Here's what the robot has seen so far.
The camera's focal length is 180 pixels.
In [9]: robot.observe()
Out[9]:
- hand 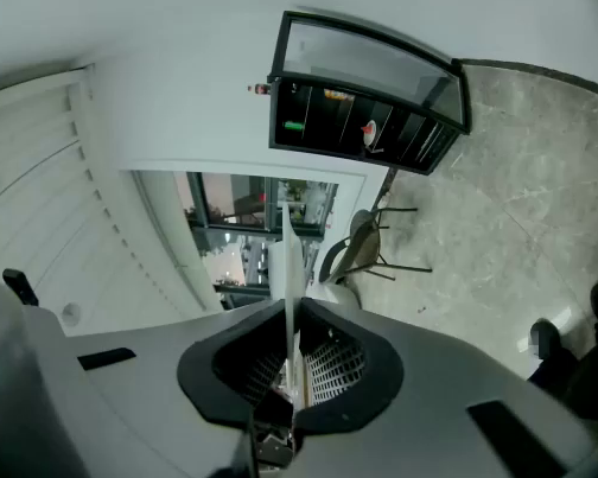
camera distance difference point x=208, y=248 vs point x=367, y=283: 0.60 meters
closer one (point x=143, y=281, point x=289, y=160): point x=289, y=160
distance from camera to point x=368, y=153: 0.89 meters
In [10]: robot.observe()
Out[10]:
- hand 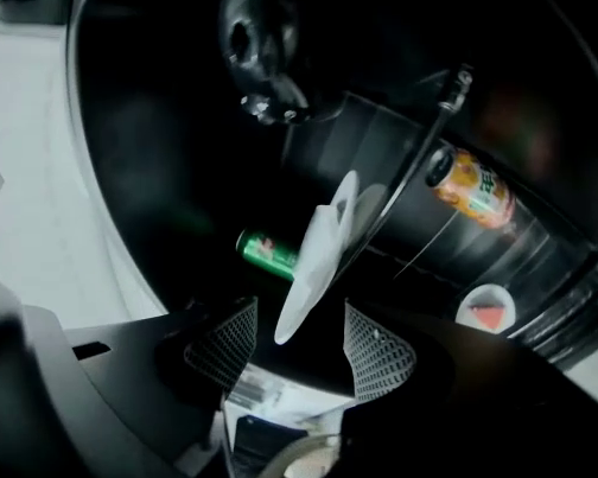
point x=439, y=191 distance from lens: 0.16 meters
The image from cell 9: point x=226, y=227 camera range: 2.07 meters
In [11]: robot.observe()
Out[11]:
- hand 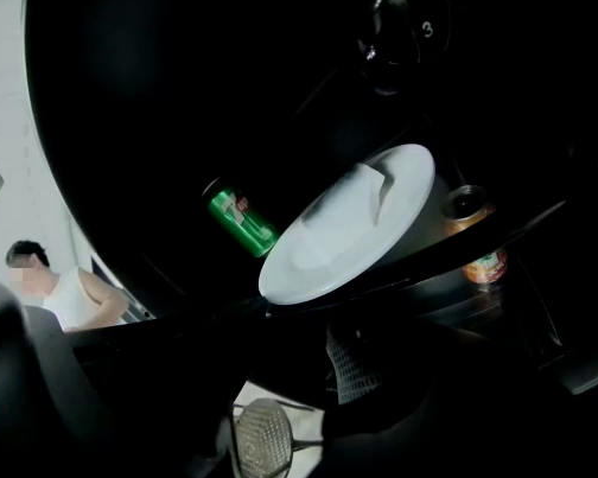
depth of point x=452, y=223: 0.16 meters
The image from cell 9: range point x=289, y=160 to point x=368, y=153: 0.59 meters
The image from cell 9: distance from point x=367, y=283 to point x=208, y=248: 2.10 meters
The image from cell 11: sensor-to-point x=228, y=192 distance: 0.19 meters
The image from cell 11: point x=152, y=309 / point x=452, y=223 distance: 0.33 meters
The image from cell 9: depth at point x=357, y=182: 1.37 meters
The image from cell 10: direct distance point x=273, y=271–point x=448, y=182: 0.25 meters
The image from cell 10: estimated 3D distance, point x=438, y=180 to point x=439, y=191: 0.01 meters
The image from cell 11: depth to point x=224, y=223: 0.20 meters
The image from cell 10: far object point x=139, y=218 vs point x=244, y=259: point x=244, y=259
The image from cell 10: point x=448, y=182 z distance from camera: 0.15 meters
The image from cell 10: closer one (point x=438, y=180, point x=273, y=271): point x=438, y=180
